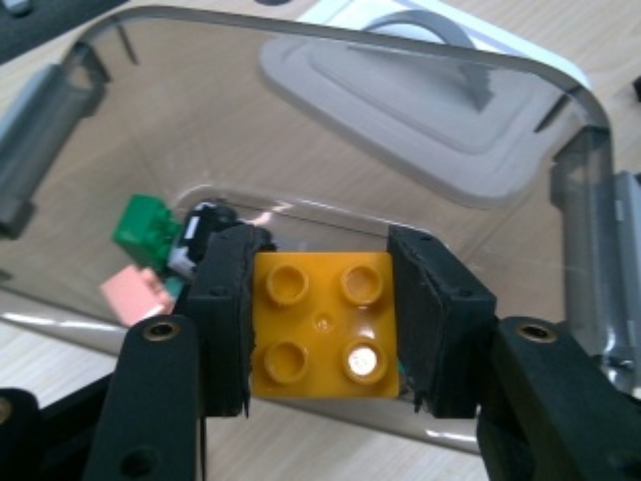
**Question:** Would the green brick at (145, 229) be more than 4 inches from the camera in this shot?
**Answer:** Yes

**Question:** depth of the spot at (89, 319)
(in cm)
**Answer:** About 13.8 centimetres

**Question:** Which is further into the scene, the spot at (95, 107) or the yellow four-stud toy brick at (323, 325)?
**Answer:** The spot at (95, 107)

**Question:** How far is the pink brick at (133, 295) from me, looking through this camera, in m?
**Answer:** About 0.203 metres

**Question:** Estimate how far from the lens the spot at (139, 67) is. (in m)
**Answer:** About 0.224 metres

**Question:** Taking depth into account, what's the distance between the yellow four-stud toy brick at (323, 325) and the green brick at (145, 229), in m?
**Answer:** About 0.174 metres

